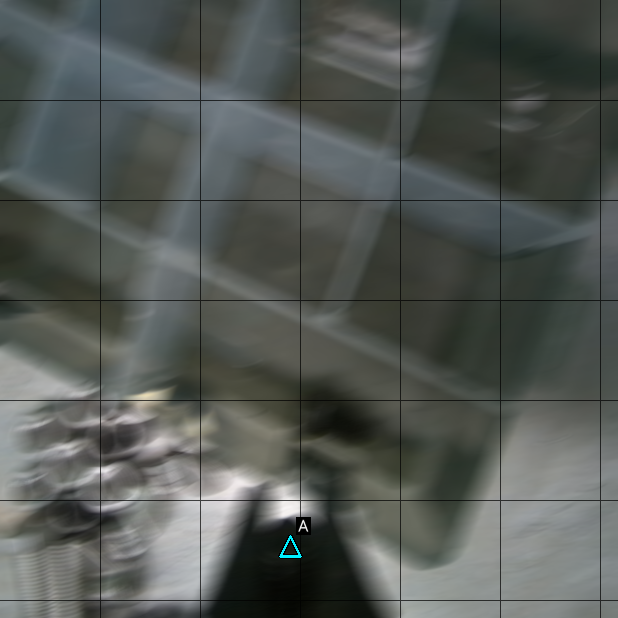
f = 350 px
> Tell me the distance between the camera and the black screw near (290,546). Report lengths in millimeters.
About 70 millimetres
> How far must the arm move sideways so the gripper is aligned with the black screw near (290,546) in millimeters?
1 millimetre to the right
